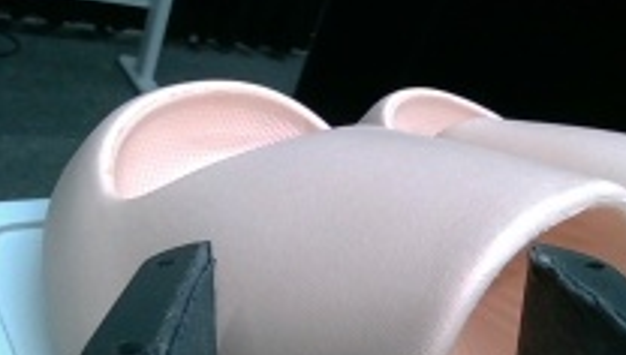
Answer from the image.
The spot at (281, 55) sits 2.71 m from the camera.
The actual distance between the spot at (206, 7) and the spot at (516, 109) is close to 1.29 m.
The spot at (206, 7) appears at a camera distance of 2.37 m.
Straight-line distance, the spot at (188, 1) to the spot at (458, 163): 2.33 m.
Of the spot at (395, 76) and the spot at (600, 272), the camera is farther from the spot at (395, 76).
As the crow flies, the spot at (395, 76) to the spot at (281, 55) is 1.16 m.
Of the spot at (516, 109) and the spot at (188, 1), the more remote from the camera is the spot at (188, 1).
